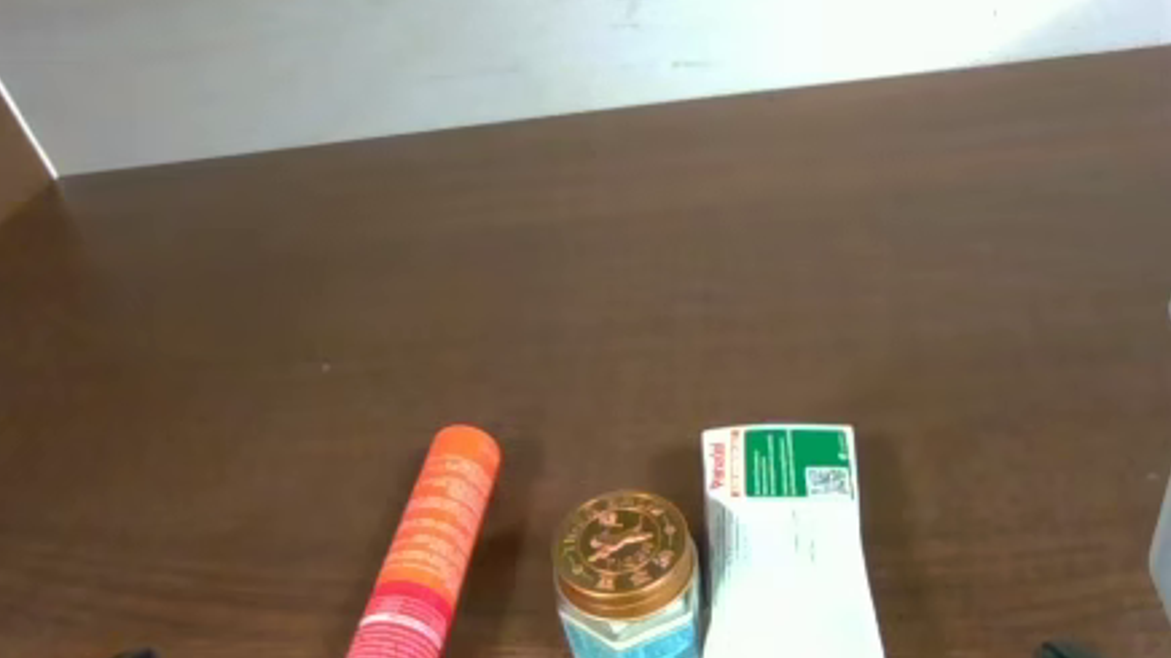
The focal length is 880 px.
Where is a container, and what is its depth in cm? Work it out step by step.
Position in the image: (629, 594)
Endpoints: (557, 600), (698, 588)
Size in pixels = sqrt((698 - 557)^2 + (600 - 588)^2) = 142 px
True size ≈ 4.0 cm
Depth = focal length * true size / size in pixels = 880 * 4.0 / 142 = 24.8 cm
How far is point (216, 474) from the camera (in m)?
0.376
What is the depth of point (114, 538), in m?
0.356
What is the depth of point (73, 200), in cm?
65.3
